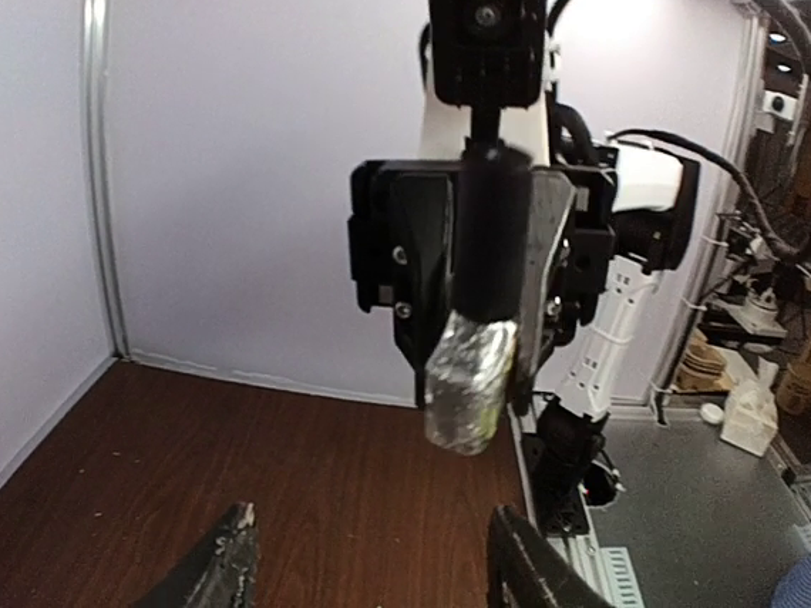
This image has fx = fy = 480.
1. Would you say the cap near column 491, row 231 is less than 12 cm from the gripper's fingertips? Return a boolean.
True
